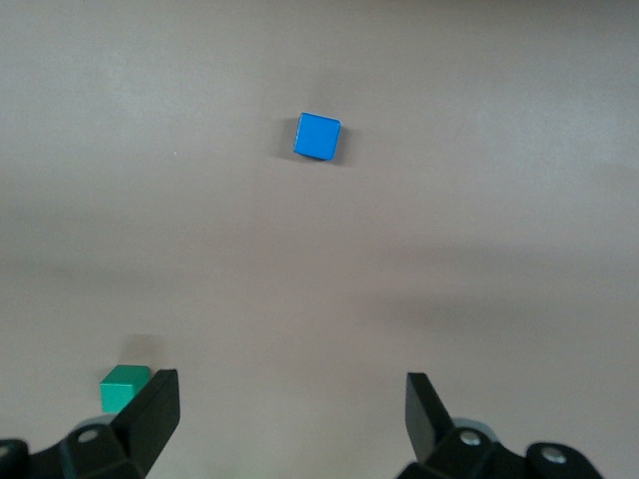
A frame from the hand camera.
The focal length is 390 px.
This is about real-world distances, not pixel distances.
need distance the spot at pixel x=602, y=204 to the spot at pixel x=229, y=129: 20.9 inches.
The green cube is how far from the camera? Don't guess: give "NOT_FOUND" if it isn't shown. 21.7 inches.
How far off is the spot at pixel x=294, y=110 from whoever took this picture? 20.3 inches.
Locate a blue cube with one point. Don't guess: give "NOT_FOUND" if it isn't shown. x=316, y=136
